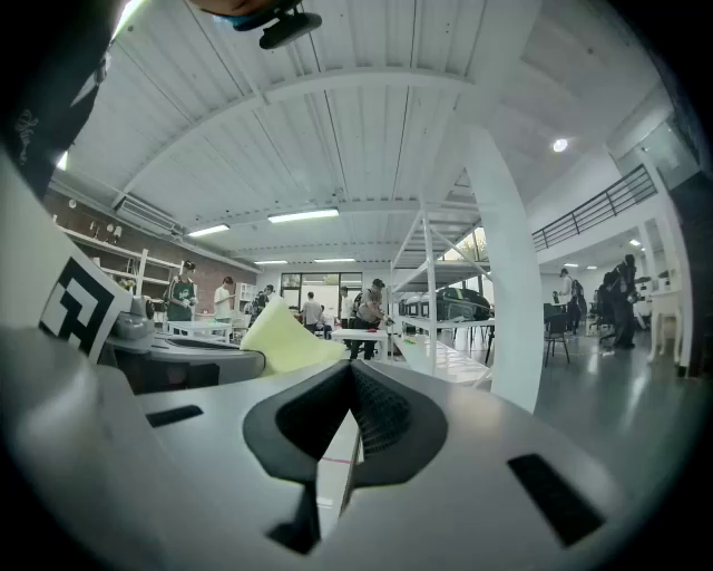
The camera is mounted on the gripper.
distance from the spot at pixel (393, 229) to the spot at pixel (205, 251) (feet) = 16.5
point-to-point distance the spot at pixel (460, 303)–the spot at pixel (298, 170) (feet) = 8.0
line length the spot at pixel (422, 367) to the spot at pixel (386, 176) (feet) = 7.9
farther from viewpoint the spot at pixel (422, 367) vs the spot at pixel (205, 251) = spot at pixel (205, 251)
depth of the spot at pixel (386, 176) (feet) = 7.1
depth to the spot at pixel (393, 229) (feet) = 12.1
